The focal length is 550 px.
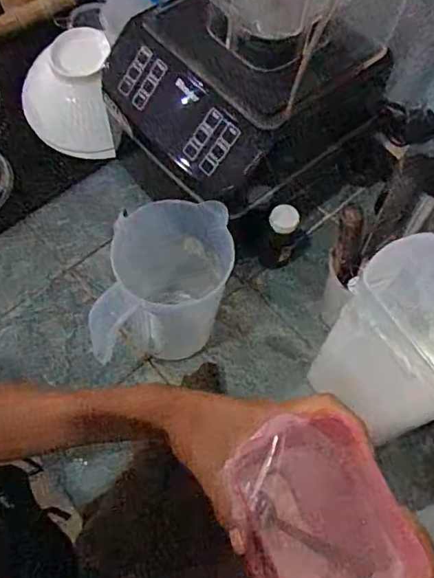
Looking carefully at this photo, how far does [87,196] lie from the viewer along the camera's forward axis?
0.700 meters

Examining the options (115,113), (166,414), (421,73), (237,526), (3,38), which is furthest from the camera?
(3,38)

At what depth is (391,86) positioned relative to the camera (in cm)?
71.4

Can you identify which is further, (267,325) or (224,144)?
(267,325)

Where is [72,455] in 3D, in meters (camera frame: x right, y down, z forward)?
(-0.148, 0.170, 0.563)

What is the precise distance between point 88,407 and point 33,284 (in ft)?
0.896

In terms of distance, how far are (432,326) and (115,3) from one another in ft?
2.194

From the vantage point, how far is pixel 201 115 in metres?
0.538

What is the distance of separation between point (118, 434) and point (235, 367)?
8.50 inches

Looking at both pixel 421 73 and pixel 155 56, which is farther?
pixel 421 73

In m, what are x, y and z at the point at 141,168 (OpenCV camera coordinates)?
(-0.101, -0.160, 0.721)

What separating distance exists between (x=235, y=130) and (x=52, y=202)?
0.296m

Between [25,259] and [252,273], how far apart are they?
0.905 feet

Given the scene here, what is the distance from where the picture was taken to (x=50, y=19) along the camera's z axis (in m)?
0.814

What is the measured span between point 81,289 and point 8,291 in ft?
0.279

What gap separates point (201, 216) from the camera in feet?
1.713

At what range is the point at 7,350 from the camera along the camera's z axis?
617 millimetres

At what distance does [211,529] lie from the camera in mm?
560

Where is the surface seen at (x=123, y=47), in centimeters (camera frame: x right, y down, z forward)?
(-10.1, -25.9, 57.7)

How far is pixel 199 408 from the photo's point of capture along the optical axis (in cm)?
40.4

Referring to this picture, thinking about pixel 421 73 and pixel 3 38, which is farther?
pixel 3 38

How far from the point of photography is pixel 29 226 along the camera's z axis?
67.7 centimetres

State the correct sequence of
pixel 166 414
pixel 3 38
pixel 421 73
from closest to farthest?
1. pixel 166 414
2. pixel 421 73
3. pixel 3 38
